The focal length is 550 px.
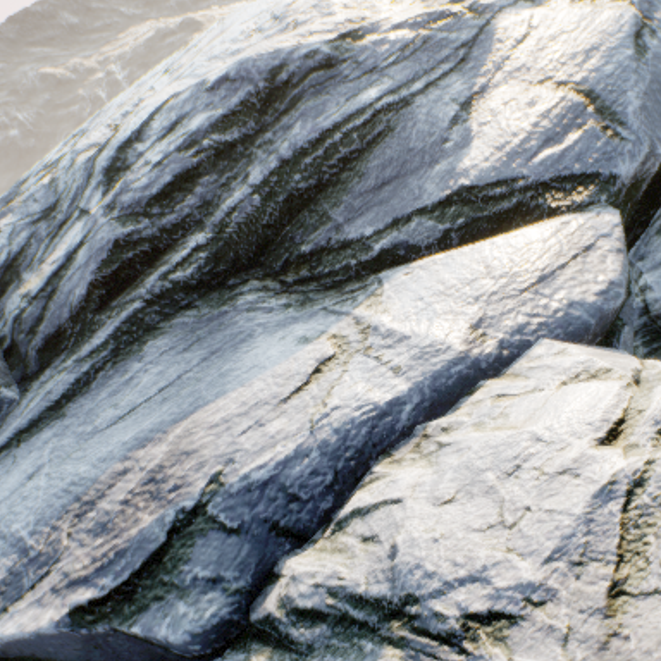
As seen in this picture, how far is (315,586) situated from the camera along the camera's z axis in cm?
433

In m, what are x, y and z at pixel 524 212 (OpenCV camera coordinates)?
(2.68, -1.59, 7.55)

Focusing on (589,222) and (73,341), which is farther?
(73,341)

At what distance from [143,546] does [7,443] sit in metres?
4.90

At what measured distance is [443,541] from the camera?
3.65m

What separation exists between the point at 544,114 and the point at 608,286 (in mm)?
3837

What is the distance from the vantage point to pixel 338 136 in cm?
996

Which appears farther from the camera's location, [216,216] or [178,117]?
[178,117]

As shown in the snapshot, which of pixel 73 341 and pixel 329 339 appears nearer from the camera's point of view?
pixel 329 339

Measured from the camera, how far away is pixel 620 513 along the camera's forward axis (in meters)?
3.04

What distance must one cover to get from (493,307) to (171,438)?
411cm

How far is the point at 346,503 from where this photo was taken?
5.21 meters

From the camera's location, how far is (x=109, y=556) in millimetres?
5717

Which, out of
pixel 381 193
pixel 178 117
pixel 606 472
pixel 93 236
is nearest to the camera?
pixel 606 472

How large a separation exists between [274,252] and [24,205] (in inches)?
280

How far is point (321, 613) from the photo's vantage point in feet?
13.7

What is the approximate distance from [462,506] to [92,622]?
3891 millimetres

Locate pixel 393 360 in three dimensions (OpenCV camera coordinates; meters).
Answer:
(0.73, 0.36, 6.14)

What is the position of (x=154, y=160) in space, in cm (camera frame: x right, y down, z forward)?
(-296, -284, 1064)

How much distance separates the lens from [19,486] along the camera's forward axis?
8096 millimetres

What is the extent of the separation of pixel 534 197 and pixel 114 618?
22.9 feet

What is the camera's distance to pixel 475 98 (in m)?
9.40

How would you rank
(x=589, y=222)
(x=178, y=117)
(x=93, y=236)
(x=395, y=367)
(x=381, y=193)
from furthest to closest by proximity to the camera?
(x=178, y=117) → (x=93, y=236) → (x=381, y=193) → (x=589, y=222) → (x=395, y=367)
